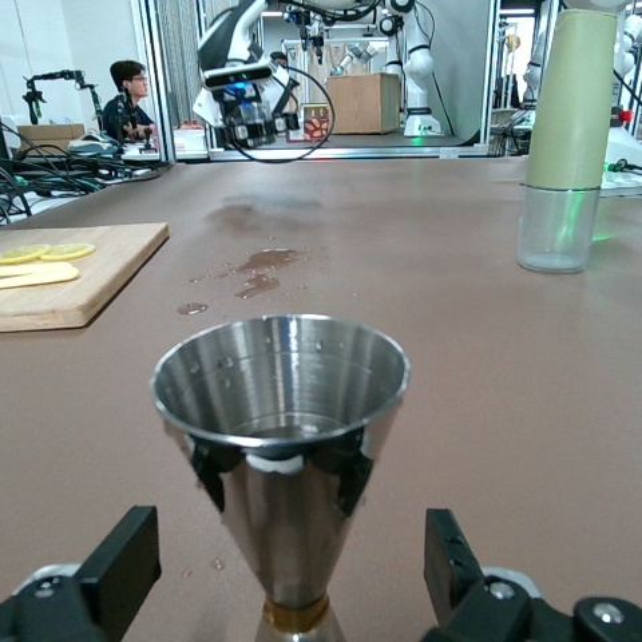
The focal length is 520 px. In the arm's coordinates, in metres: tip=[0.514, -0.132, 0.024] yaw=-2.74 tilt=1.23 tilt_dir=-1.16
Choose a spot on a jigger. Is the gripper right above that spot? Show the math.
Jigger: at (280, 415)
Where the gripper would land: (301, 606)
Gap right in the image ≈ 0.003 m
Gap up in the image ≈ -0.028 m (measured parallel to the ground, though from here the point appears above the landing spot)
Image right, in the arm's axes = (cos(yaw), sin(yaw)) = (cos(-2.74), sin(-2.74)) = (-0.920, -0.391)
Image up, in the arm's axes = (-sin(yaw), cos(yaw)) = (0.391, -0.920)
Move = gap right * image right + gap up * image up = 0.003 * (-0.920, -0.391) + (-0.028) * (0.391, -0.920) = (-0.014, 0.025) m
Target = tip + move = (0.514, -0.132) + (-0.014, 0.025) = (0.500, -0.107) m
Distance to move = sqrt((-0.014)^2 + 0.025^2) = 0.029 m
Lined up (within 0.02 m)? 0.029 >= 0.02, so no
